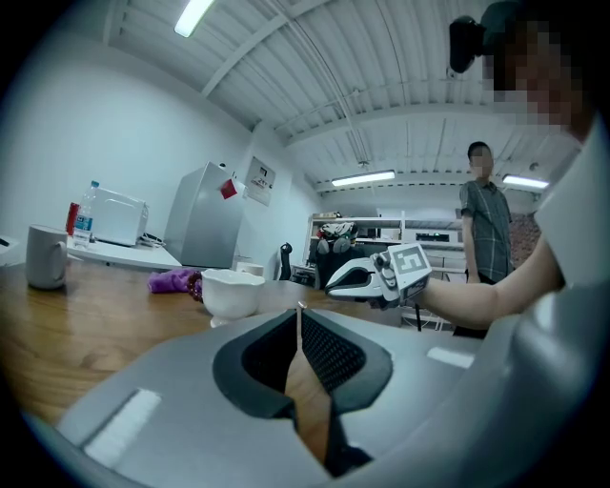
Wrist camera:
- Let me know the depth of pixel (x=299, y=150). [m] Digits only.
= 2.34
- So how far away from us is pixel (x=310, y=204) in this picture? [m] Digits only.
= 3.23
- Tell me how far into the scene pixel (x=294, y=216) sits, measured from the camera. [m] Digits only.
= 2.76
